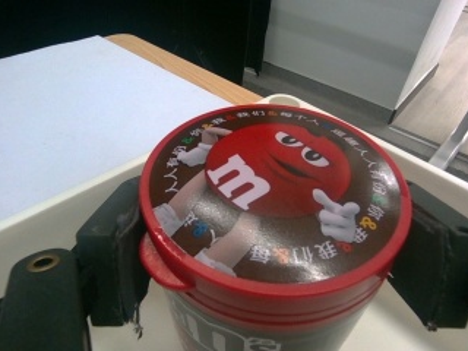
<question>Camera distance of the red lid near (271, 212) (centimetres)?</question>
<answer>5.8cm.</answer>
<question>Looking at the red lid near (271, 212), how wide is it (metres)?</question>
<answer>0.053m.</answer>
